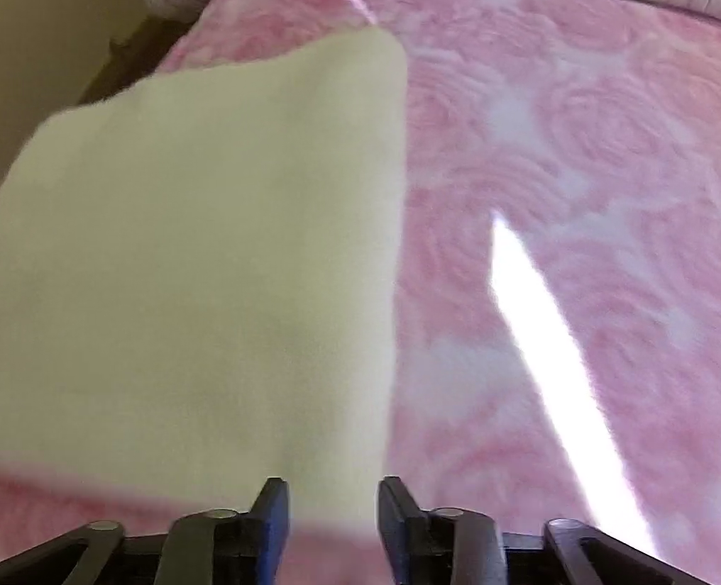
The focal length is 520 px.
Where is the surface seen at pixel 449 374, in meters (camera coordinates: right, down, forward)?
(0.041, 0.037, 0.234)

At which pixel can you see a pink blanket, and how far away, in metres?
(646,225), 0.280 metres

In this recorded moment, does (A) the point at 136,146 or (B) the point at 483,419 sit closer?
(B) the point at 483,419

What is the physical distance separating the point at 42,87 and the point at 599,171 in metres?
1.636

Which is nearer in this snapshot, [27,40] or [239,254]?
[239,254]

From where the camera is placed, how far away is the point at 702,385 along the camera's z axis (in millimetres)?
220

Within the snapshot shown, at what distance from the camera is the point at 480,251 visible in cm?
27.4

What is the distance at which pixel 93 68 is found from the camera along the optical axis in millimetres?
1566

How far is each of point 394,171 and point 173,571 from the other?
0.896 feet

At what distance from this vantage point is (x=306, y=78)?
0.350 meters

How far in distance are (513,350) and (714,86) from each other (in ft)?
1.153

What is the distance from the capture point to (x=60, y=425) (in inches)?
8.98

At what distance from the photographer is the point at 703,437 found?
205 millimetres

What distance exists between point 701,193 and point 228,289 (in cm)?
30.6

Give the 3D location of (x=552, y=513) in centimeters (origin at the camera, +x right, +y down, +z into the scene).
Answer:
(8.2, 8.8, 19.3)

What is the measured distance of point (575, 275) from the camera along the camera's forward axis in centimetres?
26.2

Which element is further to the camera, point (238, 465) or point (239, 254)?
point (239, 254)

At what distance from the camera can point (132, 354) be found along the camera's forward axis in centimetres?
24.4

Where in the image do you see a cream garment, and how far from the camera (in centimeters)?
(201, 254), 27.5 centimeters
